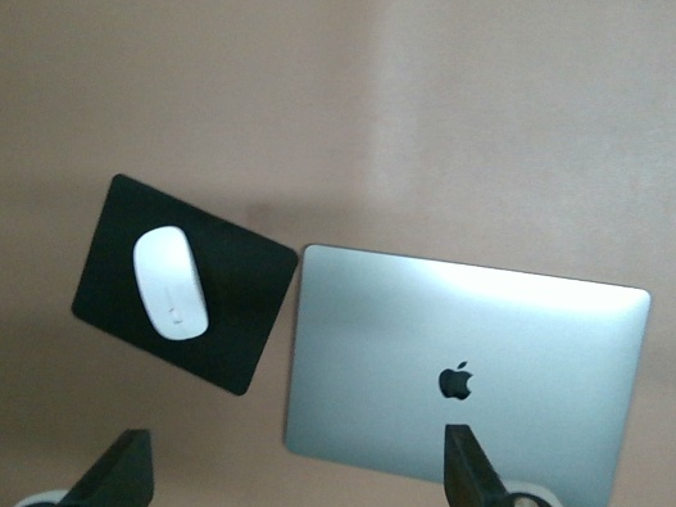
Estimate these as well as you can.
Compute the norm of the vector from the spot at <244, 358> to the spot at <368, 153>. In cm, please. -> roughly 23.5 centimeters
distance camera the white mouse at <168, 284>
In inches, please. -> roughly 18.6 inches
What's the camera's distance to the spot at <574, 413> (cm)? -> roughly 44.5 centimeters
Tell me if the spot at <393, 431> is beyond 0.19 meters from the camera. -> yes
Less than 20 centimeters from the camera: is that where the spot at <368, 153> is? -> no
